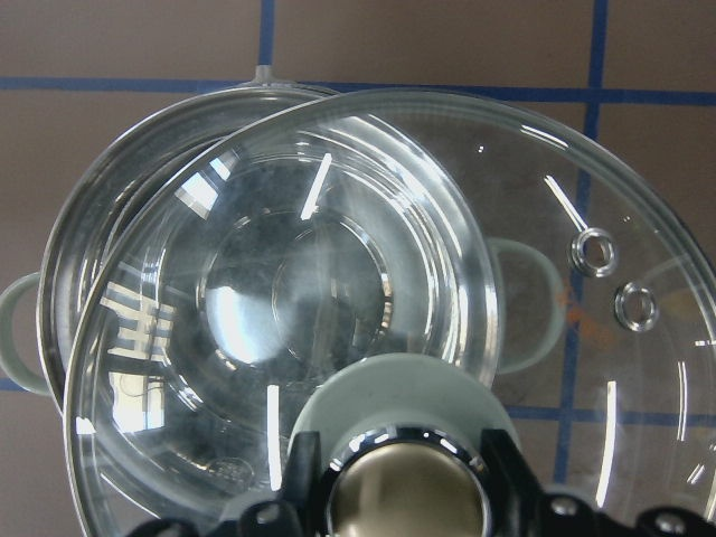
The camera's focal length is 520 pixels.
The depth of the surface at column 528, row 520 is 0.11 metres.
The depth of the surface at column 318, row 286 is 0.27 metres.
The depth of the surface at column 62, row 508 is 0.41 metres.
The depth of the surface at column 15, row 94 is 0.39 metres.
The depth of the surface at column 338, row 520 is 0.13 metres.
The depth of the surface at column 352, row 489 is 0.13 metres.
The distance between the lens and the surface at column 224, row 171 is 0.22 metres.
